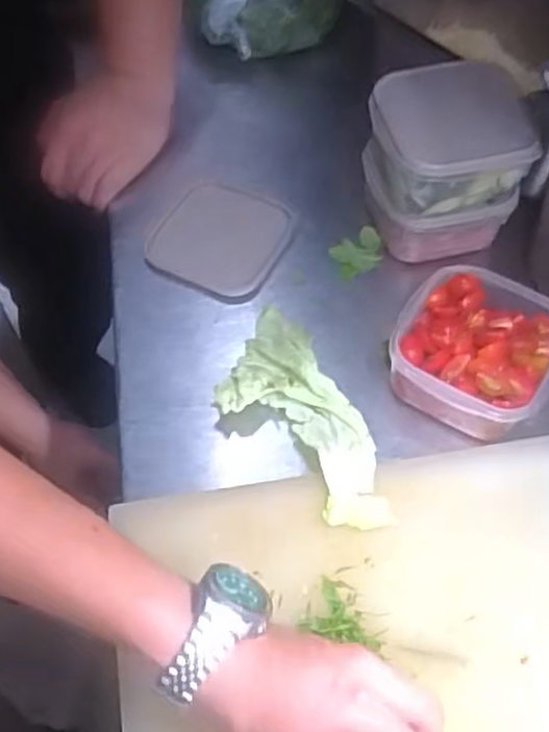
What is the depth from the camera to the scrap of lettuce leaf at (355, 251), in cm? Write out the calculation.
Opposite edges: (336, 266), (380, 238)
Actual span across the line of sight ≈ 4.6 cm
Span in the image = sqrt((380 - 336)^2 + (266 - 238)^2) = 52 px
Focal length ≈ 730 px
Depth = focal length * actual span / span in the image = 730 * 4.6 / 52 = 64.6 cm
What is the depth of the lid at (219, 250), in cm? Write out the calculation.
Opposite edges: (165, 214), (277, 263)
Actual span across the line of sight ≈ 10.9 cm
Span in the image = sqrt((277 - 165)^2 + (263 - 214)^2) = 122 px
Depth = focal length * actual span / span in the image = 730 * 10.9 / 122 = 65.2 cm
